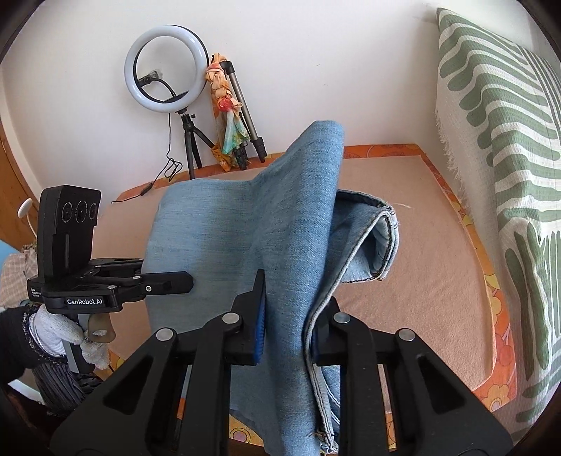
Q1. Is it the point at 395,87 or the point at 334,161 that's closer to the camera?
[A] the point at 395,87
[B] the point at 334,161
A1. [B] the point at 334,161

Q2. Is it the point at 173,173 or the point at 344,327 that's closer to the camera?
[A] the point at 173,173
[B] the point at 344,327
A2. [B] the point at 344,327

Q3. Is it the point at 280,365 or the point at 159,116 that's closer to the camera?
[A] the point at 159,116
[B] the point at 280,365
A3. [B] the point at 280,365

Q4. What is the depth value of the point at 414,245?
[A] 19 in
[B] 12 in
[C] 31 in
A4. [B] 12 in

